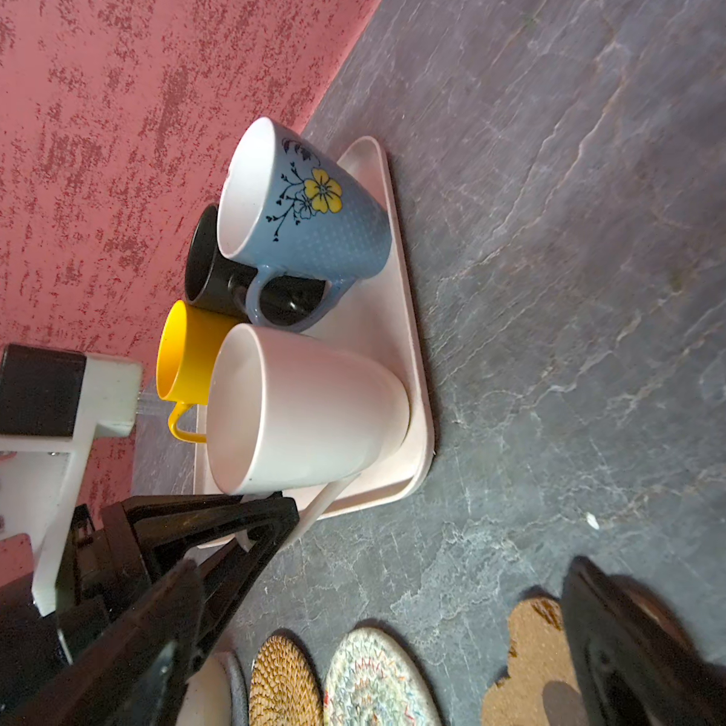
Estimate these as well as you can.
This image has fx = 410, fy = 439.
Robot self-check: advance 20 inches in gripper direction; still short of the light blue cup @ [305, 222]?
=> nope
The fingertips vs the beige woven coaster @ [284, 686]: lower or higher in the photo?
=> higher
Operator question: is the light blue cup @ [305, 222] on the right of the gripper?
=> nope
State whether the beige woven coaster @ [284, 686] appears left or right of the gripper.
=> left
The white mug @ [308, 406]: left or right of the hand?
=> left
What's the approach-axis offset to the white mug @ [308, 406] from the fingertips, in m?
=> about 0.107 meters
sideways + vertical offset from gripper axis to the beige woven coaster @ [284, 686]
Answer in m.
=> 0.066 meters left, 0.258 meters down
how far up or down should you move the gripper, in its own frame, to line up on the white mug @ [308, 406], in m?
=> 0.025 meters down
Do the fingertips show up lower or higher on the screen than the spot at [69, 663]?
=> higher
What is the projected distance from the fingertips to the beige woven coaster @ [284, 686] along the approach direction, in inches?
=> about 4.1 inches
